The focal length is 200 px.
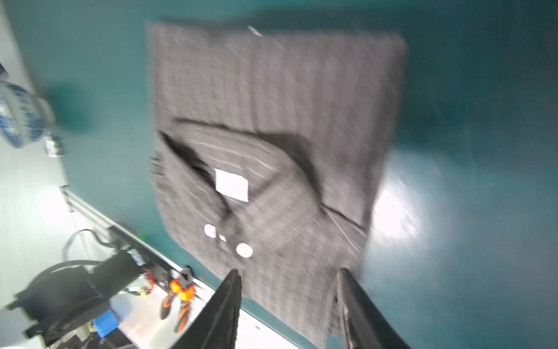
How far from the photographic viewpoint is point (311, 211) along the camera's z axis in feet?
0.47

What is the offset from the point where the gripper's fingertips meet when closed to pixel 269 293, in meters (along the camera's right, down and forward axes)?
(-0.011, 0.063, 0.097)

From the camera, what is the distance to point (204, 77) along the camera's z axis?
0.15m

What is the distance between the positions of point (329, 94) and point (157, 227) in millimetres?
362

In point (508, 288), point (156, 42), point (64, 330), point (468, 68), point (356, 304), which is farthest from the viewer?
point (64, 330)

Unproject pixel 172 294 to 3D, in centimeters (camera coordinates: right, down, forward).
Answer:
(-20.2, 21.5, 35.8)

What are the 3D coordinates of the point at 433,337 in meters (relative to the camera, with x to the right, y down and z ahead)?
(0.129, 0.135, 0.167)

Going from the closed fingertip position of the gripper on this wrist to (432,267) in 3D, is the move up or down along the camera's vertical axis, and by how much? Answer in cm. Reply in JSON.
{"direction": "down", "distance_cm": 2.0}

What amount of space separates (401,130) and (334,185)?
57 mm

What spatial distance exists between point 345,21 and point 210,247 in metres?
0.23

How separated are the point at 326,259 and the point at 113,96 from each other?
0.35m

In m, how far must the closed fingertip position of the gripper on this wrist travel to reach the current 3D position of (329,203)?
0.06

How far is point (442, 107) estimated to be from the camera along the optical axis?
0.12 metres

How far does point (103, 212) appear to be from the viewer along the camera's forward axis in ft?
1.48

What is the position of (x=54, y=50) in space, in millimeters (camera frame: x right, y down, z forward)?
(-376, -183, 322)

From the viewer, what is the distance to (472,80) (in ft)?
0.36

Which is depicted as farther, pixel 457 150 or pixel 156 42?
pixel 156 42

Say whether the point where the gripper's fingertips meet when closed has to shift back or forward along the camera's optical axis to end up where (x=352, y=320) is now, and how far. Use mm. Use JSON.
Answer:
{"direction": "back", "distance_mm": 20}

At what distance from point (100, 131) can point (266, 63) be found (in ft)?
1.20

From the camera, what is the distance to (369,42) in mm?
101

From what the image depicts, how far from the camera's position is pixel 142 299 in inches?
19.37

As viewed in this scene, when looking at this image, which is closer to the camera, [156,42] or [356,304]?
[356,304]

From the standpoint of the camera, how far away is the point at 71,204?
0.54 m

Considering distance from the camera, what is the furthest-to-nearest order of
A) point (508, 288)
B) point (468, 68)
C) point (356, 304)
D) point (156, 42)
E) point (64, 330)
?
point (64, 330), point (156, 42), point (508, 288), point (468, 68), point (356, 304)

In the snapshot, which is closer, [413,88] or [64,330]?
[413,88]

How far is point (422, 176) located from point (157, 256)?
443mm

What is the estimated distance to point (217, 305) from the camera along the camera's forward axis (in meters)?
0.07
